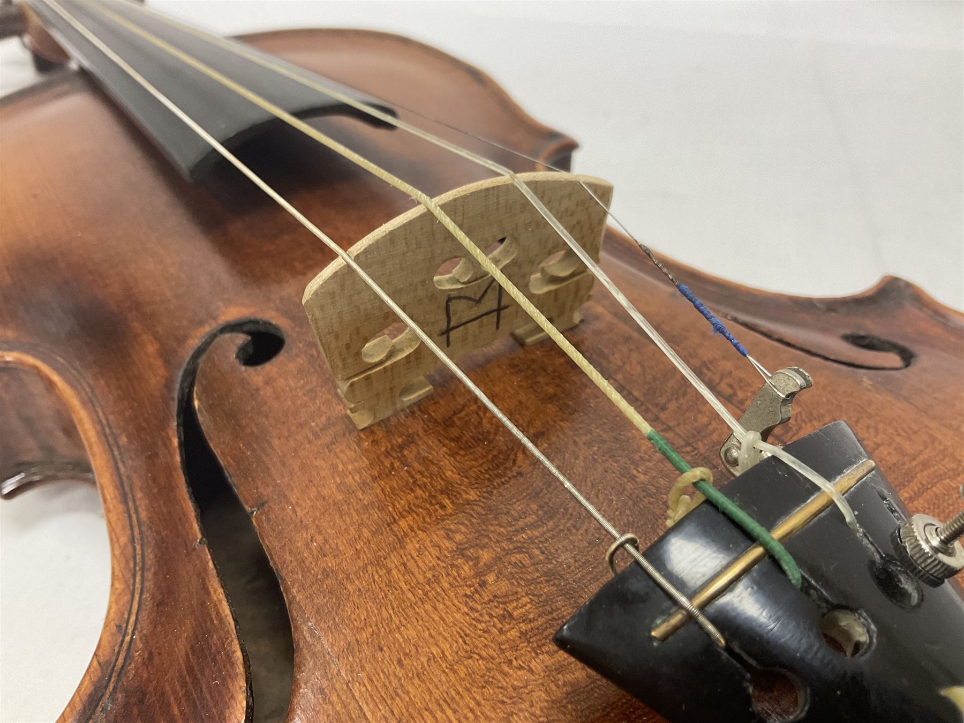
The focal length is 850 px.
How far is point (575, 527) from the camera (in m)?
0.104
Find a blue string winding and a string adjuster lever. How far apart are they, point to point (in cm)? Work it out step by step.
Blue string winding: at (712, 319), depth ≈ 10.3 cm
String adjuster lever: at (766, 415), depth ≈ 9.4 cm
Offset across the image ≈ 1.2 cm
Depth offset = 10.3 - 9.4 = 0.9 cm
Straight-line distance = sqrt(offset across the image^2 + depth offset^2) = sqrt(1.2^2 + 0.9^2) = 1.5 cm
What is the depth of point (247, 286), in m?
0.143
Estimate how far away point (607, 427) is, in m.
0.115
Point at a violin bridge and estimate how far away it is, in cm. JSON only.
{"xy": [453, 285], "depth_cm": 11.0}
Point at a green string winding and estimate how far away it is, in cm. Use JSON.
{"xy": [732, 512], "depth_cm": 7.8}
